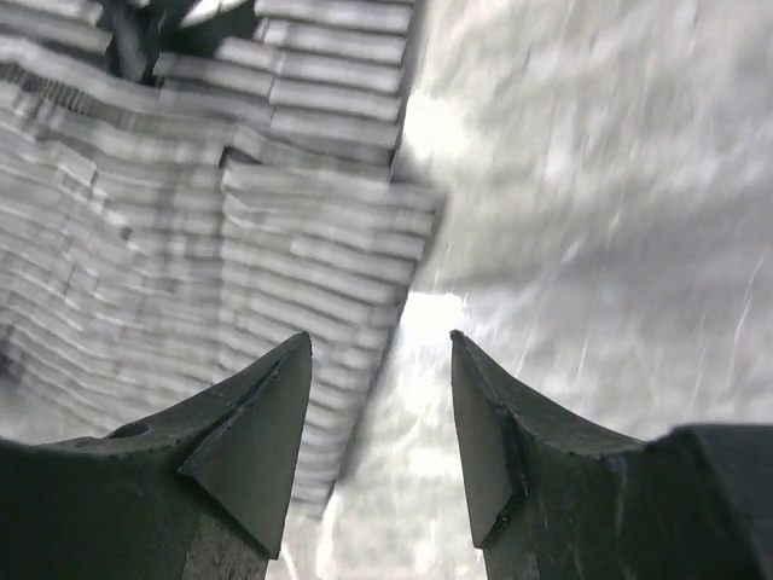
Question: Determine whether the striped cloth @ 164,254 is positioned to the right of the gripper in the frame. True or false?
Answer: false

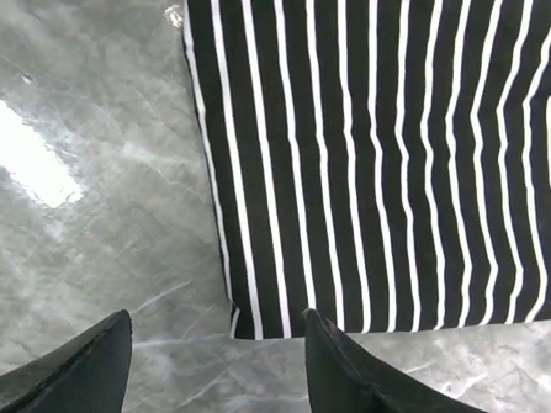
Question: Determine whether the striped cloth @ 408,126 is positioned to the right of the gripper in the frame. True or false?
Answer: true

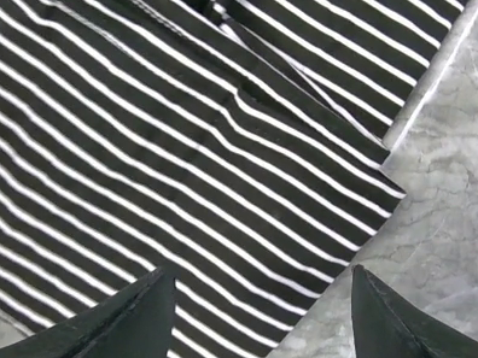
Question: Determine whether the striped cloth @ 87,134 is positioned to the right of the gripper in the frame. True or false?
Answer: false

